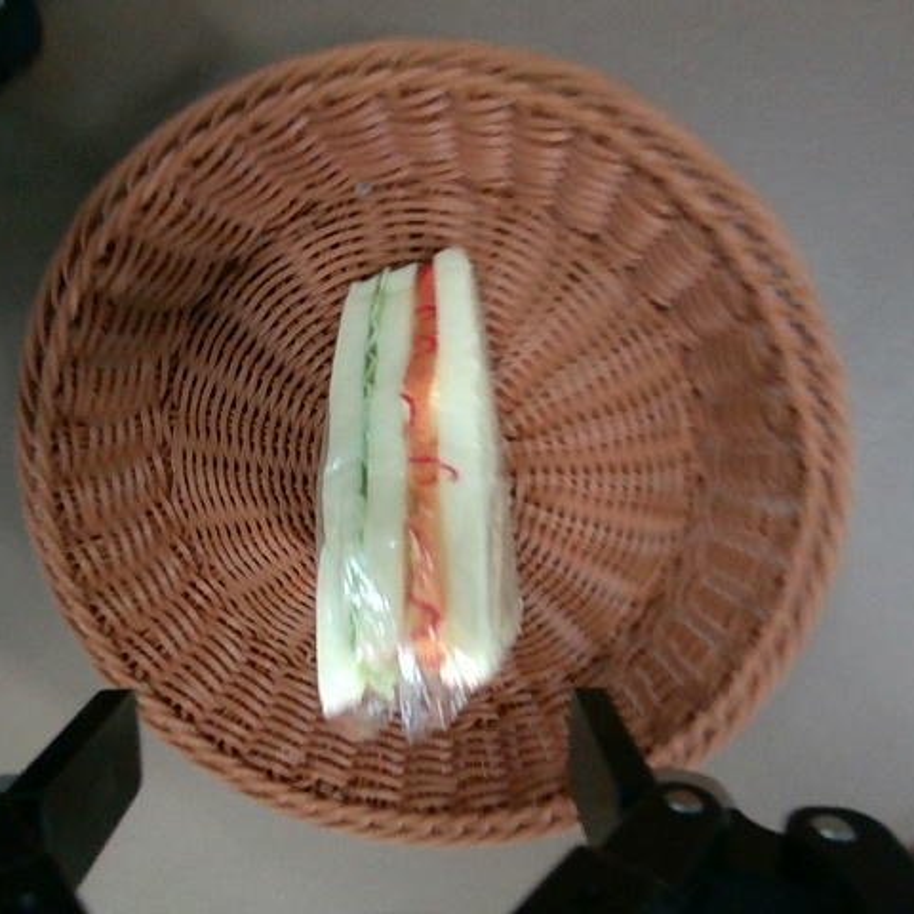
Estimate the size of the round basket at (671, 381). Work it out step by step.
Real size ≈ 28.8 cm
Opposite edges: (19, 442), (848, 442)
Size in pixels = 848 - 19 = 829 px
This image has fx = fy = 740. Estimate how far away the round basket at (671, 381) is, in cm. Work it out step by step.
Distance from the camera = focal length × real size / size in pixels = 740 × 28.8 / 829 = 25.7 cm
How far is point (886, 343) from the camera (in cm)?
28.1
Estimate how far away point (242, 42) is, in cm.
27.6
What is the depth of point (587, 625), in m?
0.307
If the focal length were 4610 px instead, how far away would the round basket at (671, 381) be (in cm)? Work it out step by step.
Distance from the camera = focal length × real size / size in pixels = 4610 × 28.8 / 829 = 160.2 cm
